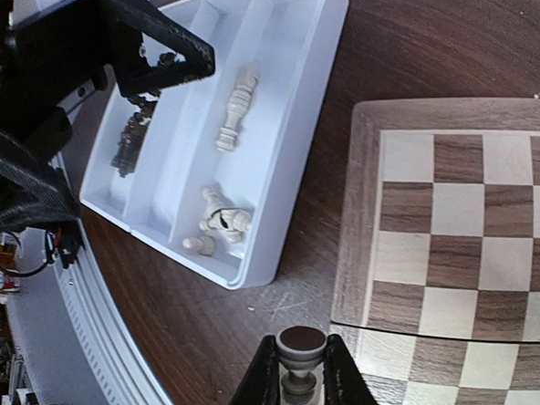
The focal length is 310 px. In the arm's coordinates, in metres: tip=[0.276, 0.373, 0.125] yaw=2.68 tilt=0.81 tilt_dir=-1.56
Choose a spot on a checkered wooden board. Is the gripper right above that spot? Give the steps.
Checkered wooden board: pixel (412, 370)
Where the gripper would land: (301, 349)
Error right in the picture ~ 0.028 m
Error up in the picture ~ -0.036 m
Picture right, in the arm's axes = (cos(yaw), sin(yaw)) = (cos(2.68), sin(2.68)) = (-0.895, 0.445)
Picture up, in the arm's axes = (-sin(yaw), cos(yaw)) = (-0.445, -0.895)
Move = error right * picture right + error up * picture up = 0.028 * (-0.895, 0.445) + (-0.036) * (-0.445, -0.895) = (-0.009, 0.045) m
Goal = tip + move = (0.276, 0.373) + (-0.009, 0.045) = (0.267, 0.418) m
Length of the move = sqrt((-0.009)**2 + 0.045**2) = 0.046 m
Lined up (within 0.02 m)? 0.046 >= 0.02, so no
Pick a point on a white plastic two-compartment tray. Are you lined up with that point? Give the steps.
White plastic two-compartment tray: pixel (278, 22)
Where the gripper would land: (301, 349)
Error right in the picture ~ -0.066 m
Error up in the picture ~ 0.259 m
Picture right, in the arm's axes = (cos(yaw), sin(yaw)) = (cos(2.68), sin(2.68)) = (-0.895, 0.445)
Picture up, in the arm's axes = (-sin(yaw), cos(yaw)) = (-0.445, -0.895)
Move = error right * picture right + error up * picture up = -0.066 * (-0.895, 0.445) + 0.259 * (-0.445, -0.895) = (-0.056, -0.261) m
Goal = tip + move = (0.276, 0.373) + (-0.056, -0.261) = (0.220, 0.112) m
Length of the move = sqrt((-0.056)**2 + (-0.261)**2) = 0.267 m
Lined up (within 0.02 m)? 0.267 >= 0.02, so no
